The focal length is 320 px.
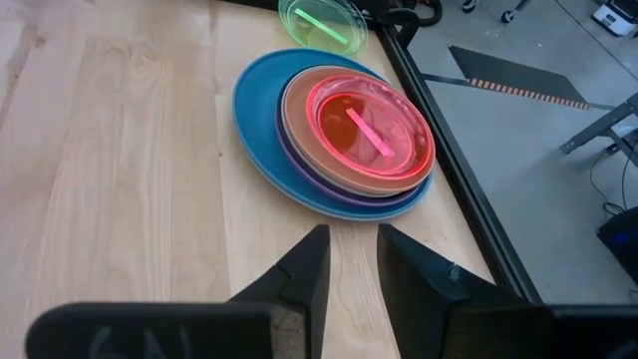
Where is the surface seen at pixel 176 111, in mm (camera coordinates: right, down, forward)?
(-160, -78, 357)

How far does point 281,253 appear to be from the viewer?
1.007 ft

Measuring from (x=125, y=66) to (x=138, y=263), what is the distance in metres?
0.240

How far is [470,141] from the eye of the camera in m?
2.038

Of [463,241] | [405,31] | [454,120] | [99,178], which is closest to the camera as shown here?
[99,178]

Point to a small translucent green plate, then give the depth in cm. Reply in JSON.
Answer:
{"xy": [321, 22], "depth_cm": 54.5}

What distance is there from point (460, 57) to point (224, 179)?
2841 millimetres

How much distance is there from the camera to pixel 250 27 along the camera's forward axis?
488 mm

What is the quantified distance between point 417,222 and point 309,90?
0.662 feet

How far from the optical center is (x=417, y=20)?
0.609 m

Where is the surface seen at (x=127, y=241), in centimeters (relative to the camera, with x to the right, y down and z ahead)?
(-16.2, 5.1, 26.7)

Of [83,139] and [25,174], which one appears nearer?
[25,174]

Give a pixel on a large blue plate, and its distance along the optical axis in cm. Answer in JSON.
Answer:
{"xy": [255, 112], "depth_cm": 36.9}

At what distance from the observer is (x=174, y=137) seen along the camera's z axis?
13.32 inches

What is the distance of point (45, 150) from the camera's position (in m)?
0.286

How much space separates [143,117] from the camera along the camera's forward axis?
33.9cm

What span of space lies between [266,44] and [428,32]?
2700 millimetres

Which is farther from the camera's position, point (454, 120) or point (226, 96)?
point (454, 120)

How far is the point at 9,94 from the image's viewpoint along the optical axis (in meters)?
0.304
